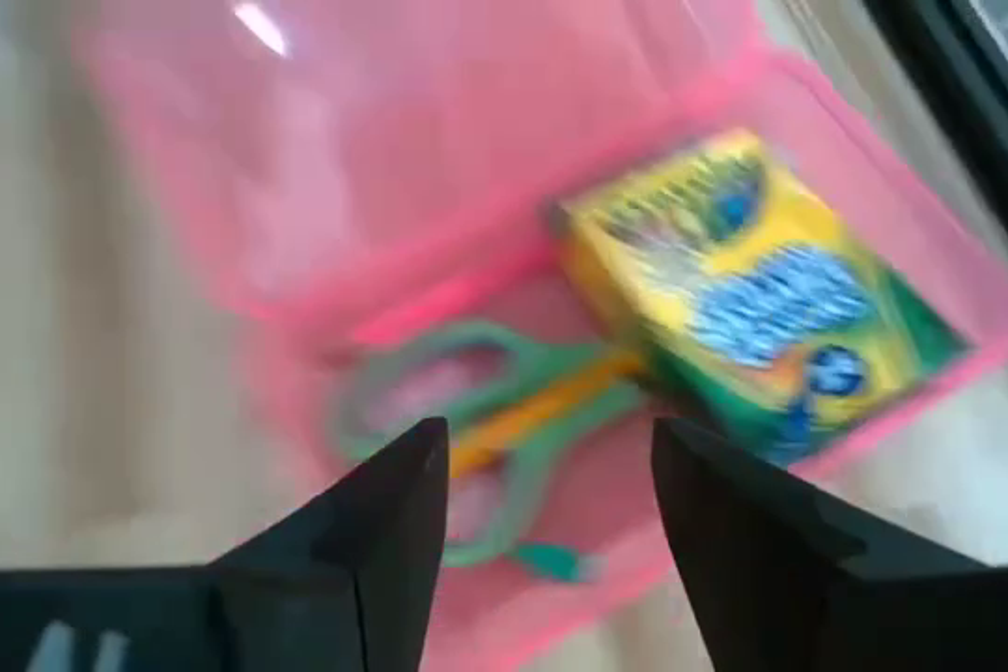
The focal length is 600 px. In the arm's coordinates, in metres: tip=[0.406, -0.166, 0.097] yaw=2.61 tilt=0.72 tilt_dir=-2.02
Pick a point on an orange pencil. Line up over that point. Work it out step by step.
Orange pencil: at (544, 406)
Spot straight below the gripper: (553, 492)
Error right in the image ≈ -0.002 m
Error up in the image ≈ 0.028 m
Image right, in the arm's axes = (cos(yaw), sin(yaw)) = (cos(2.61), sin(2.61)) = (-0.862, 0.507)
Image up, in the arm's axes = (-sin(yaw), cos(yaw)) = (-0.507, -0.862)
Move = error right × image right + error up × image up = -0.002 × (-0.862, 0.507) + 0.028 × (-0.507, -0.862) = (-0.012, -0.025) m
Goal = tip + move = (0.406, -0.166) + (-0.012, -0.025) = (0.394, -0.191) m
Distance to move = √((-0.012)² + (-0.025)²) = 0.028 m
Already lined up (within 0.02 m)? 0.028 ≥ 0.02, so no
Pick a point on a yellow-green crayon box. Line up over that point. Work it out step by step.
Yellow-green crayon box: at (760, 320)
Spot straight below the gripper: (553, 492)
Error right in the image ≈ 0.059 m
Error up in the image ≈ 0.043 m
Image right, in the arm's axes = (cos(yaw), sin(yaw)) = (cos(2.61), sin(2.61)) = (-0.862, 0.507)
Image up, in the arm's axes = (-sin(yaw), cos(yaw)) = (-0.507, -0.862)
Move = error right × image right + error up × image up = 0.059 × (-0.862, 0.507) + 0.043 × (-0.507, -0.862) = (-0.073, -0.007) m
Goal = tip + move = (0.406, -0.166) + (-0.073, -0.007) = (0.333, -0.173) m
Distance to move = √((-0.073)² + (-0.007)²) = 0.073 m
Already lined up (within 0.02 m)? 0.073 ≥ 0.02, so no
